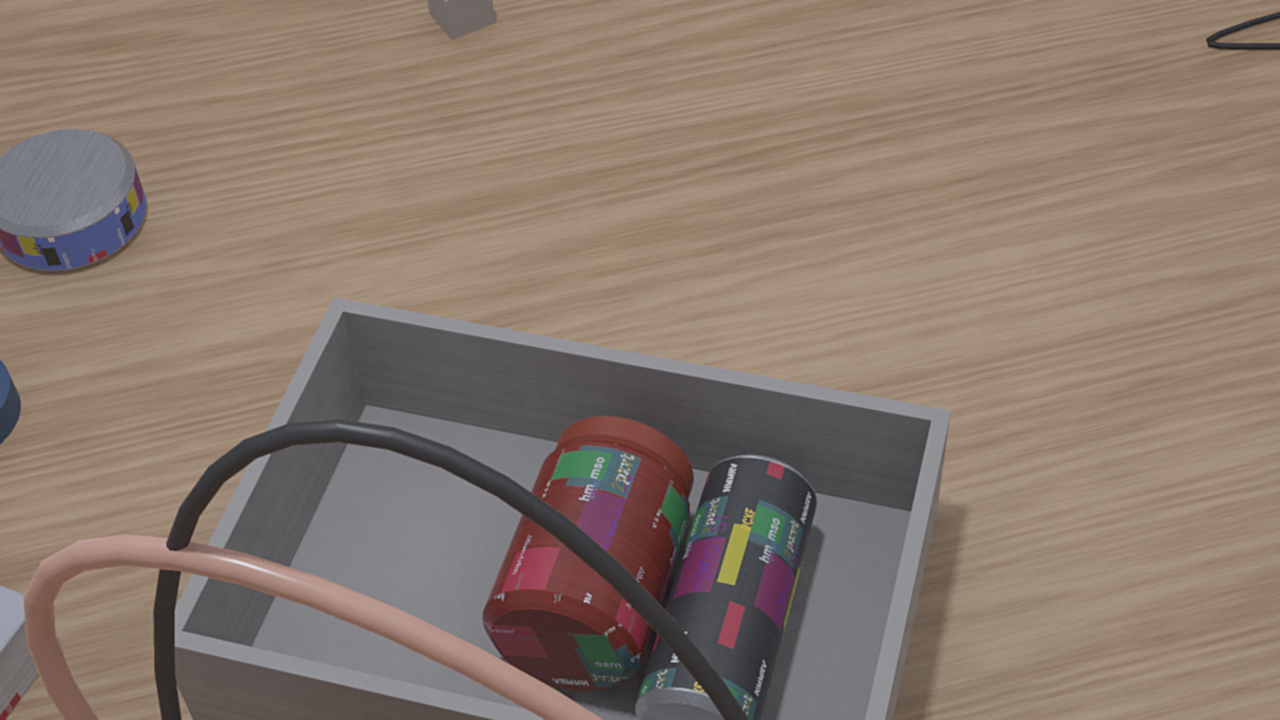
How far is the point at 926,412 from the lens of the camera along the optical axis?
2.720 ft

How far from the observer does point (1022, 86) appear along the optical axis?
1079 mm

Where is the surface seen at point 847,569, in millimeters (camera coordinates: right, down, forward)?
(97, 98, 862)

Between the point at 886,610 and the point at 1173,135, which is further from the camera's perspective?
the point at 1173,135

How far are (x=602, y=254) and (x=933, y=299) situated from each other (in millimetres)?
181

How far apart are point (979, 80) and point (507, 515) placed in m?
0.407

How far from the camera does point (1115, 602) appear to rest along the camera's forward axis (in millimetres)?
848

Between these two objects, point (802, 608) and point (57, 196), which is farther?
point (57, 196)

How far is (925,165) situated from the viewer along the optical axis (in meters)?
1.039

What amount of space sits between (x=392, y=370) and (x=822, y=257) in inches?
9.67

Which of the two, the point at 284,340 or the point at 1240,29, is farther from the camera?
the point at 1240,29

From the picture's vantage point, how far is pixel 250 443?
48.7cm

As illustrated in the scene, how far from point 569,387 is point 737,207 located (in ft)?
0.639

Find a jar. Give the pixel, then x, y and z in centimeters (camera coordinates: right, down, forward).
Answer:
[559, 591], at (-3.4, 9.7, 77.2)

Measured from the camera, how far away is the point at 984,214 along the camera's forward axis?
39.86 inches

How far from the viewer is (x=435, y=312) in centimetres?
98.2

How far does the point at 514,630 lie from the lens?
2.599 ft

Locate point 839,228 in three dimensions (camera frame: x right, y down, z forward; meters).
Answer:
(0.110, -0.072, 1.010)
